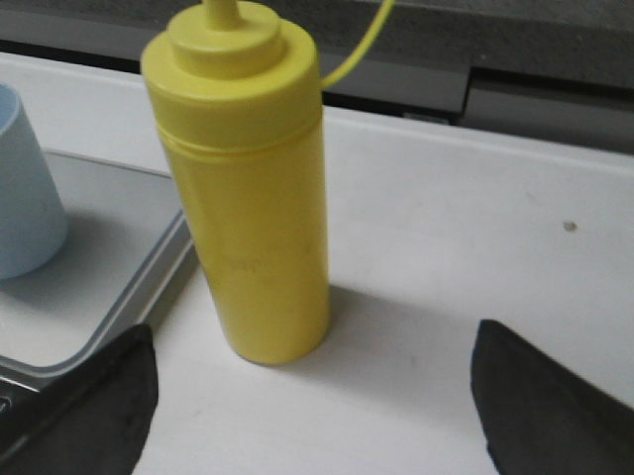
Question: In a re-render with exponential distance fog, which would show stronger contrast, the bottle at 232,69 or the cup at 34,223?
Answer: the bottle

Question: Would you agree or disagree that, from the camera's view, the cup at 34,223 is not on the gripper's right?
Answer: agree

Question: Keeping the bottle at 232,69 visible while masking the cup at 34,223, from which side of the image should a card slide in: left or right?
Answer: left

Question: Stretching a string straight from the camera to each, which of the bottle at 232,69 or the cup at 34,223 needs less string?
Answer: the bottle

